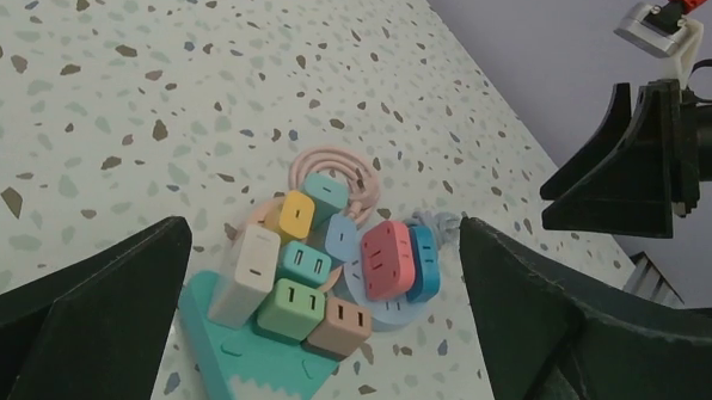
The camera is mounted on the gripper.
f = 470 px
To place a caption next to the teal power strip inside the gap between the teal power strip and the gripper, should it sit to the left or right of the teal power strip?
right
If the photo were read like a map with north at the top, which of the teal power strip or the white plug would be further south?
the teal power strip
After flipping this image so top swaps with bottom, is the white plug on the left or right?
left
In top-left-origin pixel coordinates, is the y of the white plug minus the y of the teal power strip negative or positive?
negative
